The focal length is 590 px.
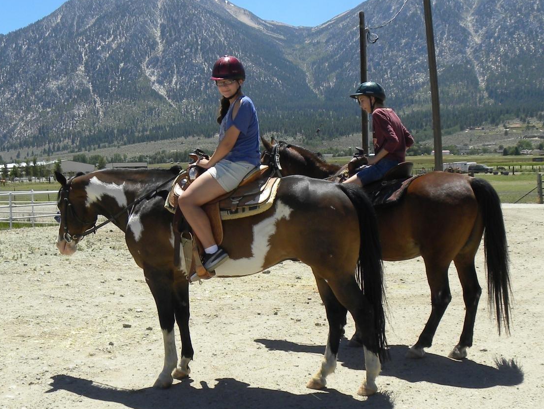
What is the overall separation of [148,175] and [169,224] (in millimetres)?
905

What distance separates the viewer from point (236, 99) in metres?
5.31

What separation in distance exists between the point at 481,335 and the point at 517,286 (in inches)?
120

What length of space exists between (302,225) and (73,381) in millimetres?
2699

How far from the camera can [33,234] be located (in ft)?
60.7

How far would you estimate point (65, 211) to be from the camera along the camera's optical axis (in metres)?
6.43

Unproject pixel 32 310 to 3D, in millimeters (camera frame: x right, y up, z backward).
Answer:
(-3481, -1539, -8584)

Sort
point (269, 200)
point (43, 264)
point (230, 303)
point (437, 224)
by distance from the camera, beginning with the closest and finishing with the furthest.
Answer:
point (269, 200)
point (437, 224)
point (230, 303)
point (43, 264)

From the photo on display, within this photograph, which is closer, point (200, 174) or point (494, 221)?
point (200, 174)

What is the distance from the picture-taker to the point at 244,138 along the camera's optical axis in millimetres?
5299

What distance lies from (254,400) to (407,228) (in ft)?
8.30

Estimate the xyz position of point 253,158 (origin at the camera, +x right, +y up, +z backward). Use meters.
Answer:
(-0.17, 0.42, -5.36)

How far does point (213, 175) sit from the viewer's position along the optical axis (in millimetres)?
5154

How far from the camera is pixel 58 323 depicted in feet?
25.9

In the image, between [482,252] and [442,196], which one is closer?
[442,196]

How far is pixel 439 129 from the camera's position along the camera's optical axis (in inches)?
751

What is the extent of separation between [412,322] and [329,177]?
243 cm

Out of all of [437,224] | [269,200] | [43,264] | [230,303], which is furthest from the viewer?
[43,264]

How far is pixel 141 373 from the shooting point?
6.03 meters

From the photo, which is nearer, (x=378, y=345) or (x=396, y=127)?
(x=378, y=345)

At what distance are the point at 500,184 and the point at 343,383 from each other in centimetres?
5477

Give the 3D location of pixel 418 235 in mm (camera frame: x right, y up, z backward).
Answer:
(1617, -336, -6444)

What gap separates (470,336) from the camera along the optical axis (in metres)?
6.41
